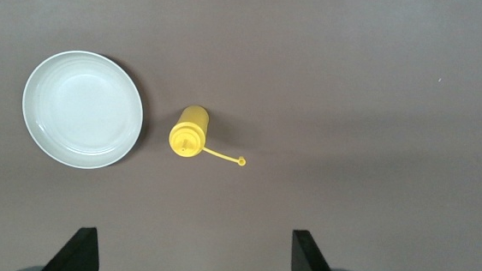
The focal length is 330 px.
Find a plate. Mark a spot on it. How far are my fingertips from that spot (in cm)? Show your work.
Where the fingertips would meet: at (197, 237), depth ≈ 16.4 cm
Plate: at (83, 111), depth ≈ 56.2 cm
Forward = object depth - fingertip depth = 56.2 - 16.4 = 39.8 cm
Right of the fingertips ≈ -22.1 cm
Down from the fingertips ≈ -6.9 cm
Straight-line distance = sqrt(forward^2 + right^2 + down^2) = sqrt(39.8^2 + (-22.1)^2 + (-6.9)^2) = 46.0 cm
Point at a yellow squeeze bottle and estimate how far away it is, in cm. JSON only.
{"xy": [187, 134], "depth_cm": 41.7}
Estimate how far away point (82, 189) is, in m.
0.599
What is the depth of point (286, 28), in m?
0.536
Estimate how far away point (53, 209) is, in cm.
60.8
